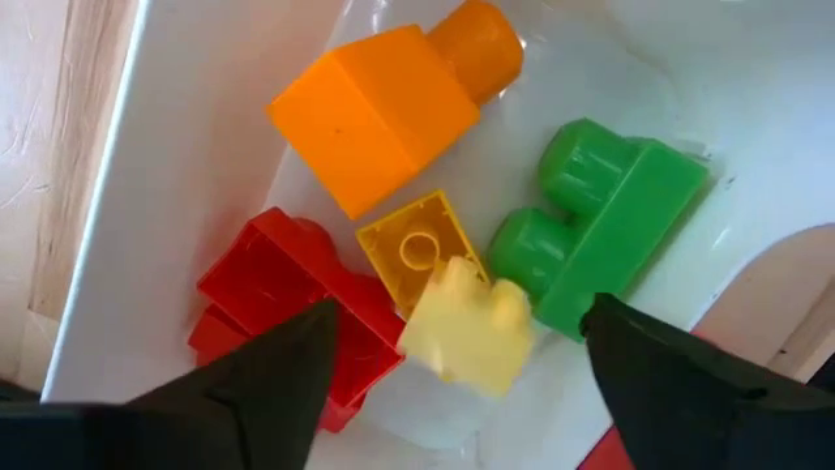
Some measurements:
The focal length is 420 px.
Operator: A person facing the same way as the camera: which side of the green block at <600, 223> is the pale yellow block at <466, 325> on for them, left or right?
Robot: Left.
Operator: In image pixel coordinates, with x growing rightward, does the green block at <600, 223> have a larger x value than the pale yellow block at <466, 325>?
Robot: Yes.
